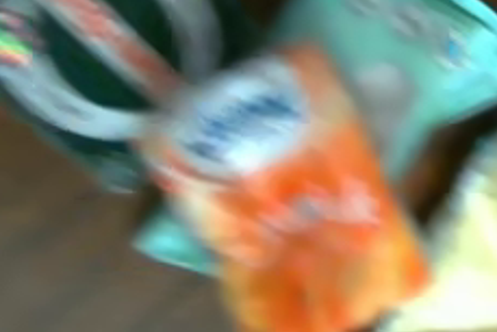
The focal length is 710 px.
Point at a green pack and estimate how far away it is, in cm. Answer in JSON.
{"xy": [109, 22], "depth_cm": 18.3}
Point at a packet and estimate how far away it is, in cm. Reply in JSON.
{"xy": [428, 53], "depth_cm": 21.8}
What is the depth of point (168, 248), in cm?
20.9
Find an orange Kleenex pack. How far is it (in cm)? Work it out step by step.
Position in the image: (259, 144)
Opposite edges: (220, 77), (357, 331)
Apparent span = √((357 − 220)² + (331 − 77)²) = 289 px
Physical span ≈ 7.8 cm
Depth = focal length × physical span ÷ apparent span = 710 × 7.8 ÷ 289 = 19.2 cm
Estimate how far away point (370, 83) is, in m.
0.216
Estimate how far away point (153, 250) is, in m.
0.211
